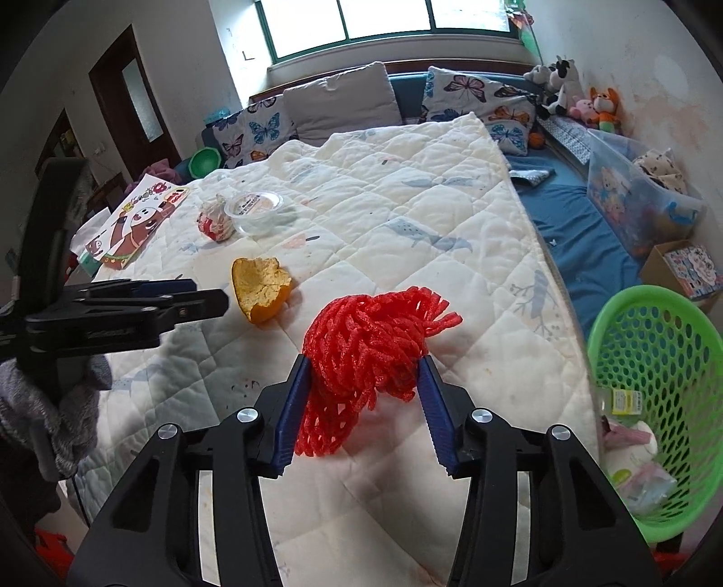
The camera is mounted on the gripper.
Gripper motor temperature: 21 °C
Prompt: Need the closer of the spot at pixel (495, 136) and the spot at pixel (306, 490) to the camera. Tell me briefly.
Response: That would be the spot at pixel (306, 490).

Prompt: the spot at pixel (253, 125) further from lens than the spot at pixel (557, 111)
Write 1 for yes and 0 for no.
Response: 1

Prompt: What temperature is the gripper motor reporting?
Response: The gripper motor is reporting 21 °C.

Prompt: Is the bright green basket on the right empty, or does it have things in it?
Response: The green basket has a few things in it.

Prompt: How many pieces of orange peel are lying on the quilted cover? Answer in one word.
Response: One

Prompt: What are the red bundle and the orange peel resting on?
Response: They are resting on a white quilted cover with a faint printed pattern.

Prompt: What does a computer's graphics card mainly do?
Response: A graphics card mainly produces the images that are shown on the screen.

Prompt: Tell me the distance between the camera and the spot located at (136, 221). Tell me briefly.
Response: The camera is 44.2 cm from the spot located at (136, 221).

